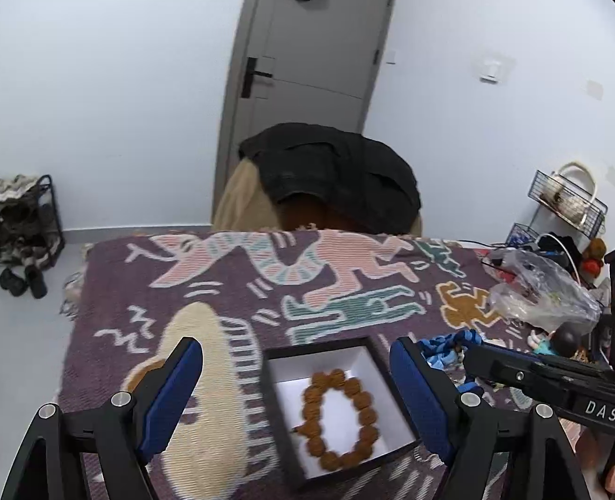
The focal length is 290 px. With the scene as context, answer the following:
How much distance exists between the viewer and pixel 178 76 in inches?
45.94

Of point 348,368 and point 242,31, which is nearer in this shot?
point 348,368

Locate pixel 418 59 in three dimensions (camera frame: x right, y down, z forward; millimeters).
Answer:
(602, -1021, 1201)

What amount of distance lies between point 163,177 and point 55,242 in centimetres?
80.6

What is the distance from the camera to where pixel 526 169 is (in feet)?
2.598

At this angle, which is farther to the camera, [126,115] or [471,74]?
[126,115]

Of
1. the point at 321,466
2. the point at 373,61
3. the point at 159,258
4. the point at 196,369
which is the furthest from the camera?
the point at 373,61

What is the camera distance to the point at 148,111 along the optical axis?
120.2 cm

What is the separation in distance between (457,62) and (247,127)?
3.781 feet

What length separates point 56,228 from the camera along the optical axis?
4.015ft

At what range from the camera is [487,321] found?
41.8 centimetres

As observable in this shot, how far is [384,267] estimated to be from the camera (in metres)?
0.487

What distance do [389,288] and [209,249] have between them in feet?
0.923

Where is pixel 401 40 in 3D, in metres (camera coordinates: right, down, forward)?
(0.562, -1.226, 1.278)

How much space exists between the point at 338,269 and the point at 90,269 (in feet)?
1.198

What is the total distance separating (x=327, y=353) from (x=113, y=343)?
0.717ft

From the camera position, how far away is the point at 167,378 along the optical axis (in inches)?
3.10

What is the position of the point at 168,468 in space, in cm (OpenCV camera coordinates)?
(-10.7, 17.0, 15.6)

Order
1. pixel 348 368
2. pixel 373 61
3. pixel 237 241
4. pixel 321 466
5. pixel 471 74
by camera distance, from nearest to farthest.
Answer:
1. pixel 321 466
2. pixel 348 368
3. pixel 237 241
4. pixel 471 74
5. pixel 373 61

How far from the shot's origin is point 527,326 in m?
0.424

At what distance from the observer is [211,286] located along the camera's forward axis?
352 mm

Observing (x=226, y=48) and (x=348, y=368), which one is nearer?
(x=348, y=368)

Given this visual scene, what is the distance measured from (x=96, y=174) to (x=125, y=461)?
171.6cm
